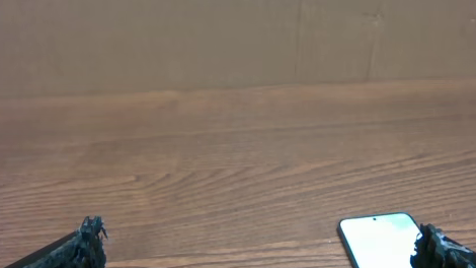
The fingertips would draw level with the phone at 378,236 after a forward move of sixteen centimetres.
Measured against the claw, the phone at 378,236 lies right.
